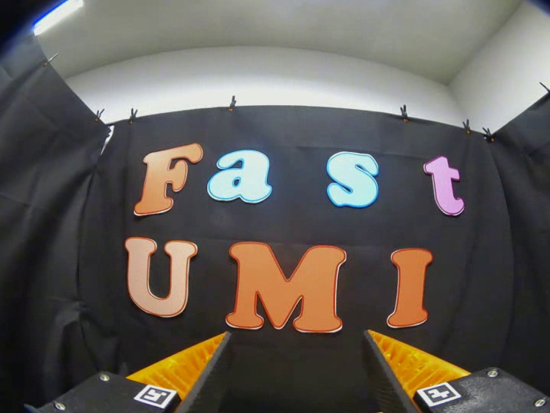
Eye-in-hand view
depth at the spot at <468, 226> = 741mm.
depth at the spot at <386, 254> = 733mm.
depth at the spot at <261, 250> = 768mm.
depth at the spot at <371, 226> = 774mm.
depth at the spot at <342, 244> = 758mm.
